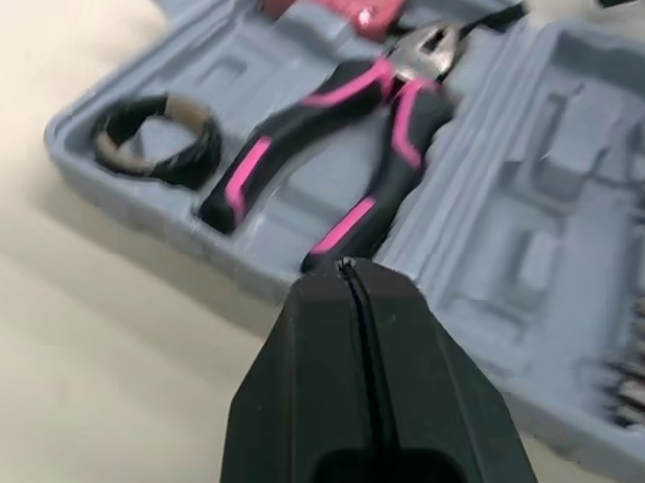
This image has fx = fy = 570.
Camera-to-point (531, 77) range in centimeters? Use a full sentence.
The distance between the camera and point (531, 77) comes out to 22.6 centimeters.
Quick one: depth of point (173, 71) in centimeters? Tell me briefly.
The z-distance from the camera to point (173, 71) is 21.3 centimeters.
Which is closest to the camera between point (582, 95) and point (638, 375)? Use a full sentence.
Between point (582, 95) and point (638, 375), the one closer to the camera is point (638, 375).
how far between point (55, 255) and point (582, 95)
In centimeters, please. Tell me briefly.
From point (55, 255) to point (582, 95) it is 20.2 centimeters.
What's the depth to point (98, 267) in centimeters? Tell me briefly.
Point (98, 267) sits 16.7 centimeters from the camera.
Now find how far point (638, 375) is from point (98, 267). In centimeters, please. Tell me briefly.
Straight-line distance, point (98, 267) to point (638, 375): 15.5 centimeters.
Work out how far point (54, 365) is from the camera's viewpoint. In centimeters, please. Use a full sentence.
From where the picture was taken, point (54, 365) is about 14.8 centimeters away.
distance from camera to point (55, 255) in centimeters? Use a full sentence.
The estimated depth of point (55, 255) from the camera is 16.8 centimeters.
